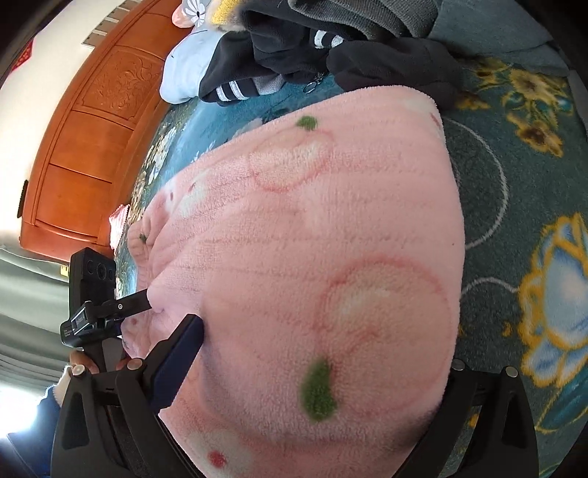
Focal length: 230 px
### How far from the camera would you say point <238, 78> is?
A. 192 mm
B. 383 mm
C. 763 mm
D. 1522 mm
A

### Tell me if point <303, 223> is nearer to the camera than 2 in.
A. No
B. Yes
A

